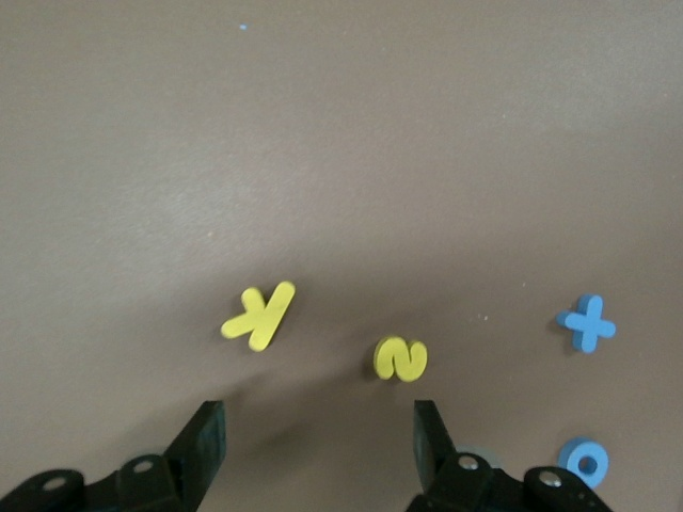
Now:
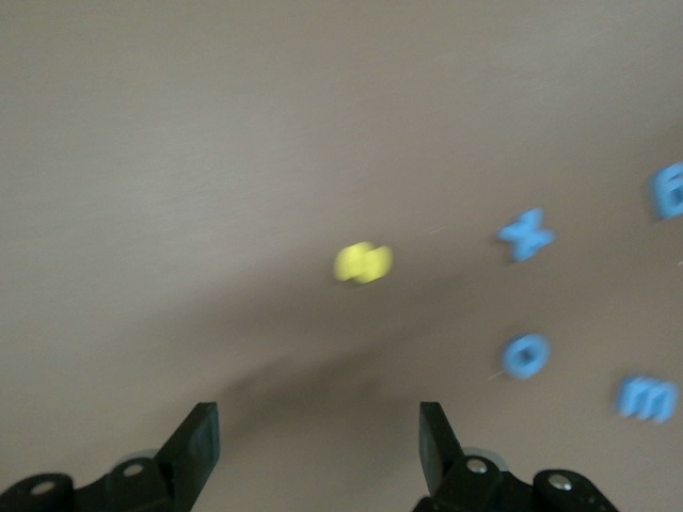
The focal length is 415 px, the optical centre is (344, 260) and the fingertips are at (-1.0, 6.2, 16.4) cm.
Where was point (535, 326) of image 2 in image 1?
[593, 431]
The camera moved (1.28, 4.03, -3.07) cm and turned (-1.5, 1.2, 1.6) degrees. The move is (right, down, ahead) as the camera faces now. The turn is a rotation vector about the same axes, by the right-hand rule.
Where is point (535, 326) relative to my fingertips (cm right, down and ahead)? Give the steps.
Match in image 1: (593, 431)
Lens distortion: small
Without the rotation = (593, 431) rotated by (1.5, -1.2, -1.6) degrees = (583, 410)
Shift in y = 410 - 326 = 84 px
Pixels from centre = 410 - 260 = 150 px
Depth = (focal length * move down - pixels from centre * move ahead) / shift = (415 * 4.03 - 150 * (-3.07)) / 84 = (1672.45 - (-460.5)) / 84 = 2132.95 / 84 = 25.4 cm
Right of the camera = (x - centre x) * depth / focal length = (535 - 344) * 25.4 / 415 = 11.7 cm
Down from the camera = (y - centre y) * depth / focal length = (326 - 260) * 25.4 / 415 = 4.0 cm
From the fingertips = (right, down, depth) - fingertips = (11.7, 4.0, 25.4) - (-1.0, 6.2, 16.4) = (12.7, -2.2, 9.0) cm
Between the fingers? no
